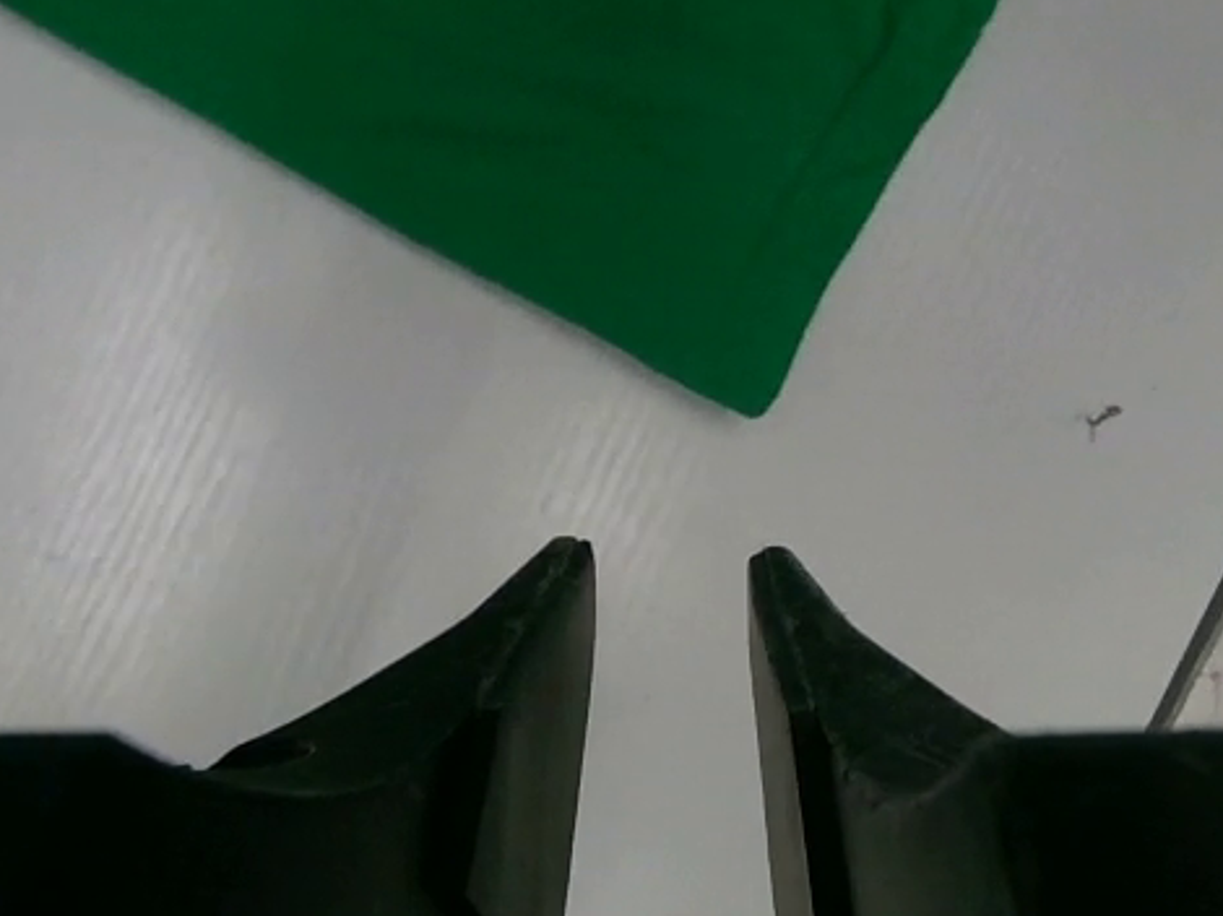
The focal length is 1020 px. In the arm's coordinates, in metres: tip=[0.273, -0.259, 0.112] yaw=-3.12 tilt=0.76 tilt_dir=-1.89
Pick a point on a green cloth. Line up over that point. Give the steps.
Green cloth: at (628, 55)
Where the gripper would land: (562, 440)
Error right in the image ~ 0.016 m
Error up in the image ~ 0.087 m
Image right, in the arm's axes = (cos(yaw), sin(yaw)) = (cos(-3.12), sin(-3.12)) = (-1.000, -0.022)
Image up, in the arm's axes = (-sin(yaw), cos(yaw)) = (0.022, -1.000)
Move = error right * image right + error up * image up = 0.016 * (-1.000, -0.022) + 0.087 * (0.022, -1.000) = (-0.014, -0.087) m
Goal = tip + move = (0.273, -0.259) + (-0.014, -0.087) = (0.259, -0.346) m
Distance to move = sqrt((-0.014)**2 + (-0.087)**2) = 0.088 m
Lined up to begin with (within 0.02 m)? 0.088 >= 0.02, so no
